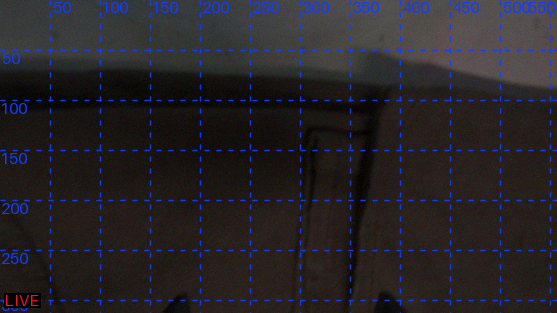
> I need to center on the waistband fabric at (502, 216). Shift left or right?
Easy: right.
